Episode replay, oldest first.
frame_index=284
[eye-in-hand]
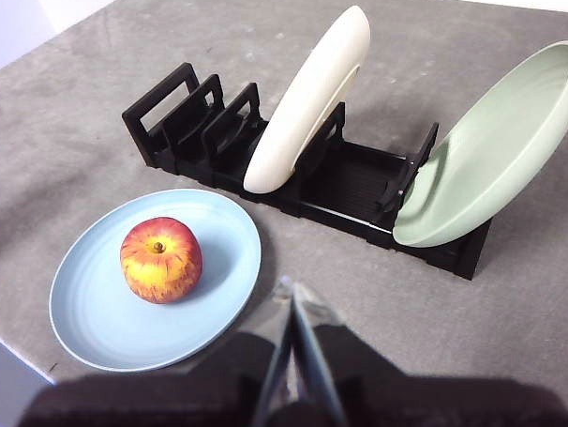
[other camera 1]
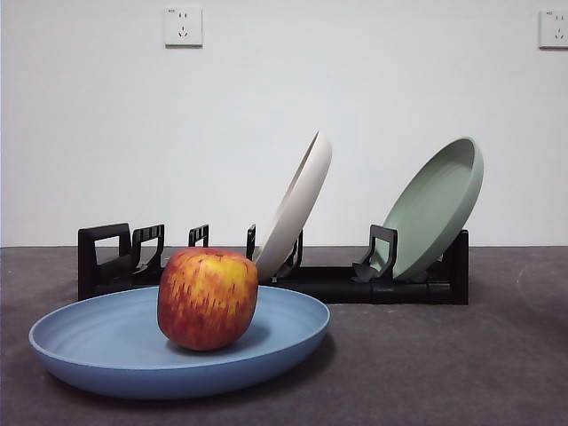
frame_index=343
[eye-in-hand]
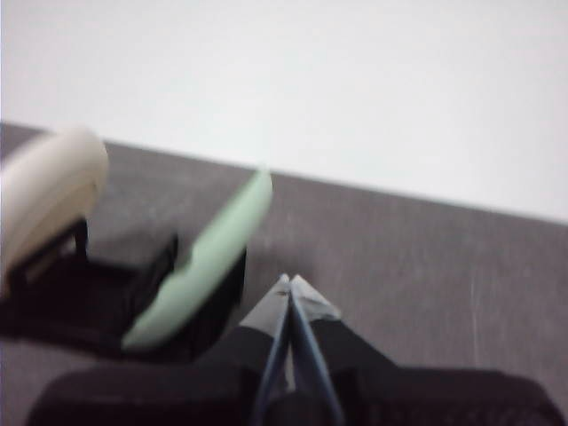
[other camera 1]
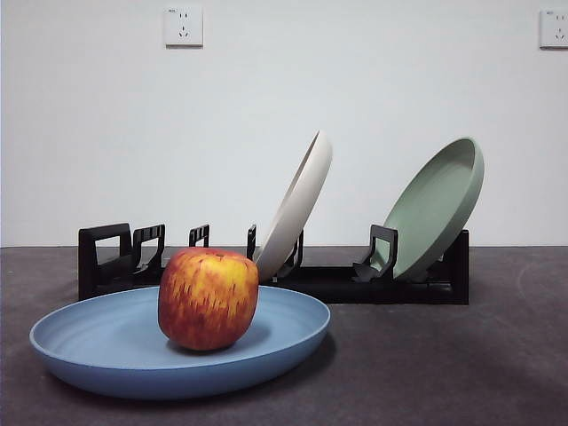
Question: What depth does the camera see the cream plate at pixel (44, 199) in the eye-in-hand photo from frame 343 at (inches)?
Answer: Approximately 12.5 inches.

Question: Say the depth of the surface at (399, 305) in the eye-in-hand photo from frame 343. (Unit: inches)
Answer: 18.8 inches.

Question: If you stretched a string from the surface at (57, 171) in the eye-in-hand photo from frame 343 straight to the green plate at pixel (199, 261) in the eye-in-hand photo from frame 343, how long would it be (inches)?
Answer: That's roughly 5.9 inches.

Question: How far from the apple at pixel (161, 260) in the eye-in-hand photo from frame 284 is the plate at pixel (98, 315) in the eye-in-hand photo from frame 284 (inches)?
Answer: That's roughly 3.8 inches.

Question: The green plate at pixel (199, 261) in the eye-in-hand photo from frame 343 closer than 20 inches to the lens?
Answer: Yep

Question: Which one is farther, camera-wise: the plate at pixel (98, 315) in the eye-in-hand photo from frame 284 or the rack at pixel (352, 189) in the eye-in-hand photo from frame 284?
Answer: The rack.

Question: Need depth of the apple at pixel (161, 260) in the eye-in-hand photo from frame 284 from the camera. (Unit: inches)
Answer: Approximately 14.0 inches.

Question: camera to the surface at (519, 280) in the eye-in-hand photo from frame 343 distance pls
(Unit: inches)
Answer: Estimated at 21.9 inches.

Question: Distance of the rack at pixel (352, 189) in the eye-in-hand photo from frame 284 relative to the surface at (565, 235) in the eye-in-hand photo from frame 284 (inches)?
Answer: Best guess: 8.1 inches.

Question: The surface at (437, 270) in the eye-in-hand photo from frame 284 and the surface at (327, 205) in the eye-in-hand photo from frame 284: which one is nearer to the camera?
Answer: Pretty sure it's the surface at (437, 270) in the eye-in-hand photo from frame 284.

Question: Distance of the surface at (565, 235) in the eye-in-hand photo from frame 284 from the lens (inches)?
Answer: 15.4 inches.

